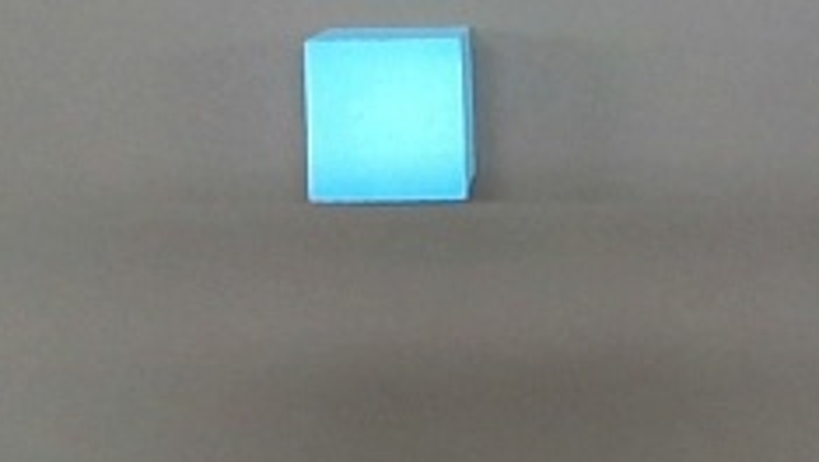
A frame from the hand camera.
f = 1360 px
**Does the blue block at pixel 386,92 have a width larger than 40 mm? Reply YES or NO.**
YES.

